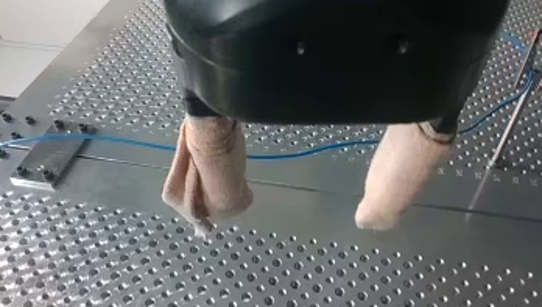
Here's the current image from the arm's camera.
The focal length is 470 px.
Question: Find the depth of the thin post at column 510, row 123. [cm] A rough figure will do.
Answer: 49 centimetres

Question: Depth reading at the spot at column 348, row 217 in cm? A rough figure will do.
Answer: 48 centimetres

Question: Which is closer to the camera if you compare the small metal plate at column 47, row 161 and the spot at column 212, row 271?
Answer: the spot at column 212, row 271

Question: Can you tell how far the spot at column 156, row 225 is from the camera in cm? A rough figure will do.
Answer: 47 centimetres

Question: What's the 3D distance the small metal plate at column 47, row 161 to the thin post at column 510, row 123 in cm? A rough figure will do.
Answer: 50 centimetres

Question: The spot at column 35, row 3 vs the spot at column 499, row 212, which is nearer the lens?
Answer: the spot at column 499, row 212

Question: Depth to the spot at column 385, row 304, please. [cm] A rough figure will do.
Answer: 40 centimetres

